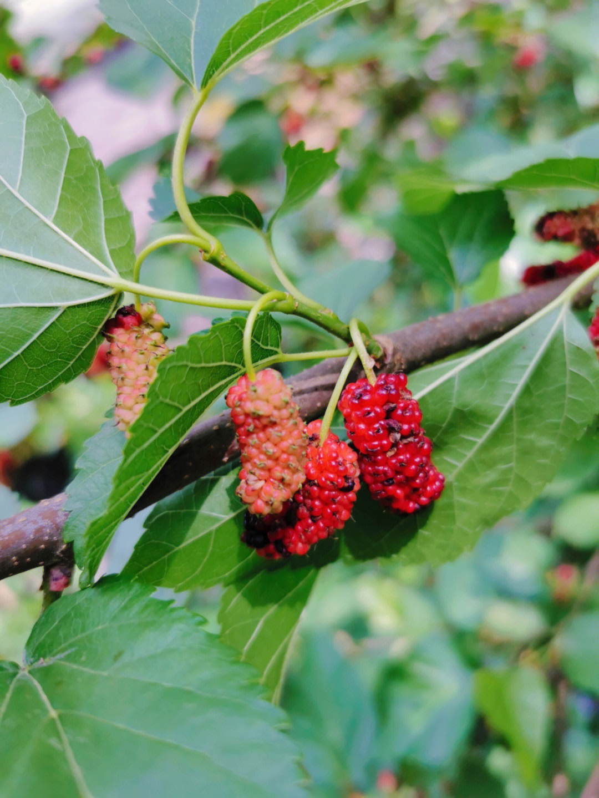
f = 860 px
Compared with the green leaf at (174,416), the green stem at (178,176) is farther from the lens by 2.1 cm.
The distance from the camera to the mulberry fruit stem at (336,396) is 15.0 cm.
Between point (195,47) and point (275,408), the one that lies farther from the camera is point (195,47).
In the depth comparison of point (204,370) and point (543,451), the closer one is point (204,370).
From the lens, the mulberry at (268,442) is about 13.5 cm away.
